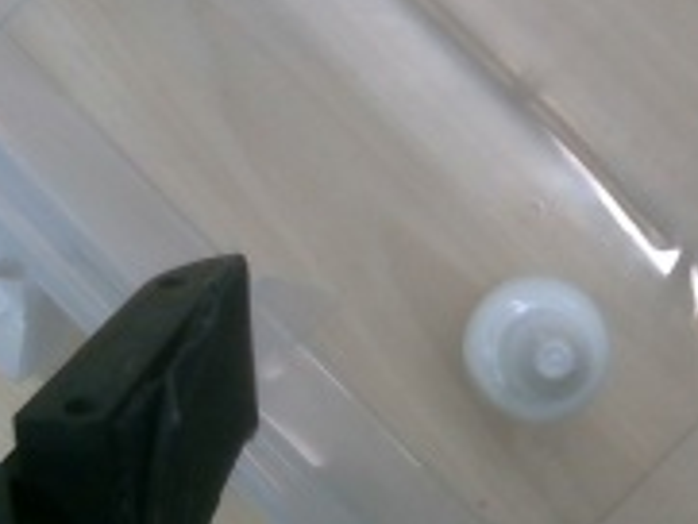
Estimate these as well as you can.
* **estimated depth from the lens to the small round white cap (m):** 0.189
